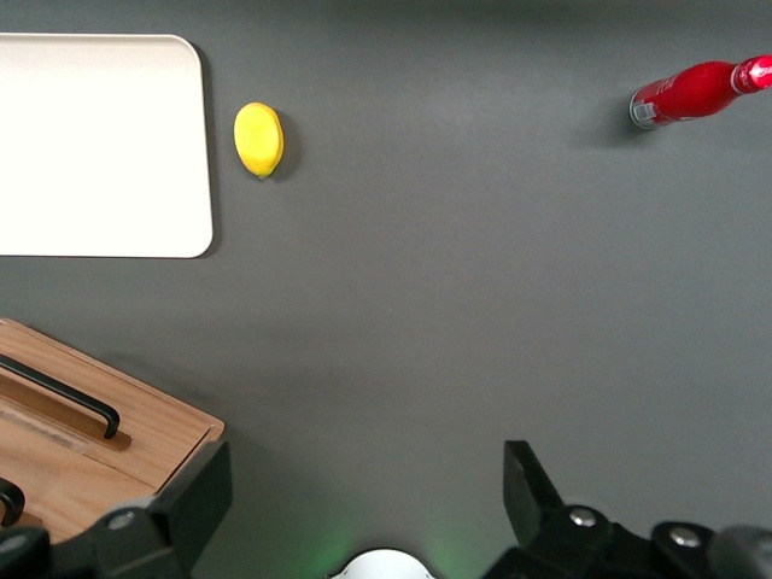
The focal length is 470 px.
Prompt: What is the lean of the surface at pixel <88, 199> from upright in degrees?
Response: Approx. 90°

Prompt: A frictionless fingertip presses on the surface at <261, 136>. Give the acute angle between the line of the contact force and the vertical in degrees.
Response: Approx. 6°

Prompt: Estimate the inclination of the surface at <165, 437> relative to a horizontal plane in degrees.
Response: Approx. 88°

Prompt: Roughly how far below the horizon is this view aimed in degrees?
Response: Approx. 77°

